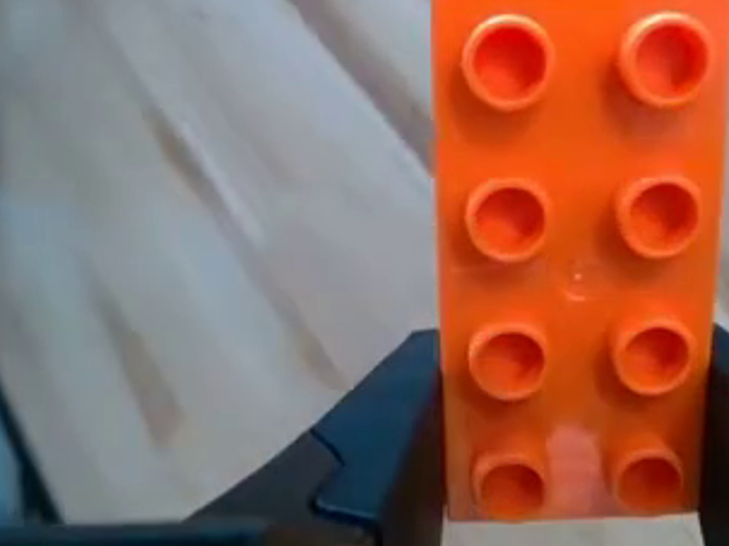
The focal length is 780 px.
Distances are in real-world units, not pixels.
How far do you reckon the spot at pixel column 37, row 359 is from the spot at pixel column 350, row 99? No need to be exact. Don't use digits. twenty-eight centimetres
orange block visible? yes
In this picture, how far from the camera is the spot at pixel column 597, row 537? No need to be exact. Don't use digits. twenty-five centimetres
